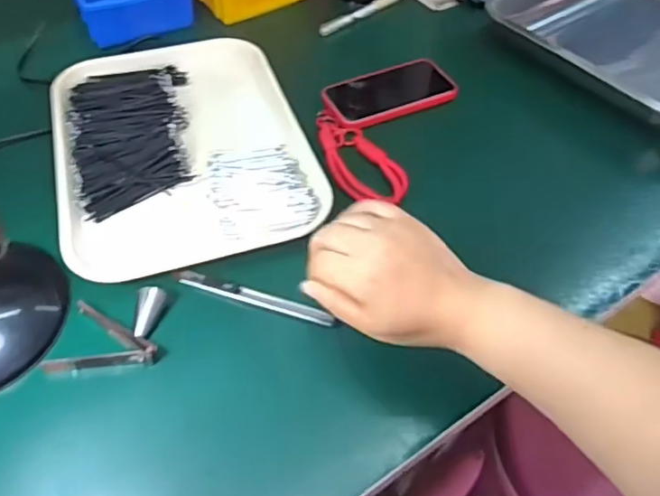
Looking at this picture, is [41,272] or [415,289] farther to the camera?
[41,272]

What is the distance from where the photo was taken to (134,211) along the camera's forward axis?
0.51 metres

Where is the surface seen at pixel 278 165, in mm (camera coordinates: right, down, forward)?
(-49, -77, 548)

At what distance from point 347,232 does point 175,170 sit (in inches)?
8.01

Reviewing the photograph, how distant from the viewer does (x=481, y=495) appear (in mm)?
781

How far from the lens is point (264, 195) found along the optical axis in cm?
51.6

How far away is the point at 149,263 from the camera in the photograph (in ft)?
1.56

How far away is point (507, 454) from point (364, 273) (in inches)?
17.54

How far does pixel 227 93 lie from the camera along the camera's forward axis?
61.1 centimetres

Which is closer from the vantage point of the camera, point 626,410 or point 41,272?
point 626,410

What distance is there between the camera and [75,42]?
66.6cm

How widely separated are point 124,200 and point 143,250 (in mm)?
61

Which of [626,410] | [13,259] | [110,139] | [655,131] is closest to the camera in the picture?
[626,410]

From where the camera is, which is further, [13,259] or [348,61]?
[348,61]

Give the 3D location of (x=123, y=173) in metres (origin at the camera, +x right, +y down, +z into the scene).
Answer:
(-0.188, -0.068, 0.521)

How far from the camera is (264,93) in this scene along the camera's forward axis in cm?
60.5

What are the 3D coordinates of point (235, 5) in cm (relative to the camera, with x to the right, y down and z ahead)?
(-11.6, -29.7, 69.7)

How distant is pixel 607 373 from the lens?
33.7cm

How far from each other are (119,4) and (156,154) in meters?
0.23

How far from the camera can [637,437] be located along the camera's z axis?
0.33 meters

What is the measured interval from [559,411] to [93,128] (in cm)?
45.5

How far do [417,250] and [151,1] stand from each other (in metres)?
0.47

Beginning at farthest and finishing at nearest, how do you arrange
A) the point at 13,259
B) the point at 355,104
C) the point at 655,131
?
the point at 355,104 → the point at 655,131 → the point at 13,259
